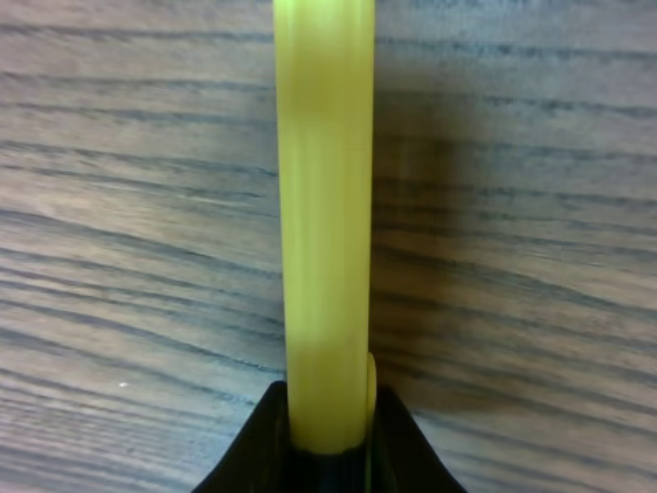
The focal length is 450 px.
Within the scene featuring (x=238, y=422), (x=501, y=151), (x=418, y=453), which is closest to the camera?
(x=418, y=453)

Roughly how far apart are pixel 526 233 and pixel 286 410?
0.057 meters

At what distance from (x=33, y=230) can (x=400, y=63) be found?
0.286 ft

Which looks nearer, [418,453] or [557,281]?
[418,453]

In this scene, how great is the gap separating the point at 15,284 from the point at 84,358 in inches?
0.91

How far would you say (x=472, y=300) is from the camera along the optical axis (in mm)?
91

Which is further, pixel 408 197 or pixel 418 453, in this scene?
pixel 408 197

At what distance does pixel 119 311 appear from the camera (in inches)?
4.04

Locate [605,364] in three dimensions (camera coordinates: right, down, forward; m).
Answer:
(0.058, 0.025, 0.091)

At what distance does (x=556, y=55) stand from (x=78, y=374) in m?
0.124

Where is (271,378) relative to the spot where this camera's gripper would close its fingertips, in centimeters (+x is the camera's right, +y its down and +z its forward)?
(-1.5, -0.4, 0.7)

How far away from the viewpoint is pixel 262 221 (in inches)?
3.66

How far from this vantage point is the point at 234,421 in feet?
0.348

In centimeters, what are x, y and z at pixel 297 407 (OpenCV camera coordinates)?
(-0.5, 2.7, 7.6)

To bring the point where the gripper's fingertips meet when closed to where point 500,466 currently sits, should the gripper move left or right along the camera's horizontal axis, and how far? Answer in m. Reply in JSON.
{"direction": "right", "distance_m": 0.037}

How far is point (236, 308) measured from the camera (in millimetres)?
99

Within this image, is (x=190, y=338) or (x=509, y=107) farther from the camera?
(x=190, y=338)

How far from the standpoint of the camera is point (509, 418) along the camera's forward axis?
0.097 metres

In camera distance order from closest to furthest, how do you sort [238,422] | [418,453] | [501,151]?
[418,453]
[501,151]
[238,422]

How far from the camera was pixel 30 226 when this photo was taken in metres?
0.100

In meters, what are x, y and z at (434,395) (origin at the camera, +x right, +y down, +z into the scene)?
(0.024, 0.033, 0.098)

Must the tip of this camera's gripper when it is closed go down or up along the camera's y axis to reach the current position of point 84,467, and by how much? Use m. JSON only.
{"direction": "down", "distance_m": 0.023}

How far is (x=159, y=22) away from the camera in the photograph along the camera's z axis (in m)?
0.086

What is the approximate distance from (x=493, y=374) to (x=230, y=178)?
0.069 metres

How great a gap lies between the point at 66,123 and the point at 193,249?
3.7 centimetres

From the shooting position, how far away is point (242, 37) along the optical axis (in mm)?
84

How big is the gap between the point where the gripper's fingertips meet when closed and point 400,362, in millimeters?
17
